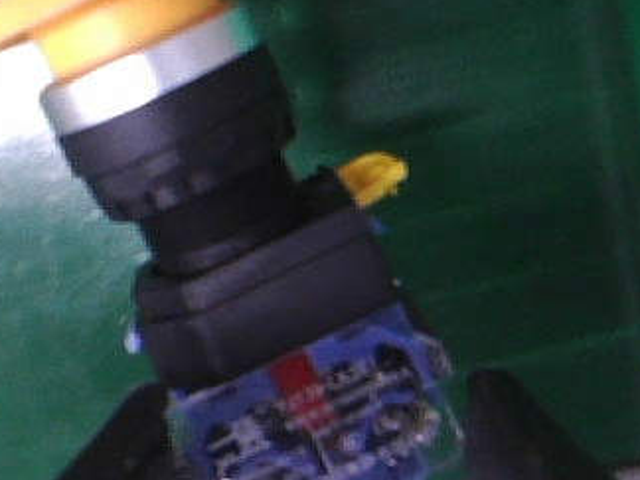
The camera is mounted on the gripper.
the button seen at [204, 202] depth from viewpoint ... 0.11m
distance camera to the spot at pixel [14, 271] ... 0.18m
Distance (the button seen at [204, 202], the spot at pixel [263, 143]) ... 0.01m
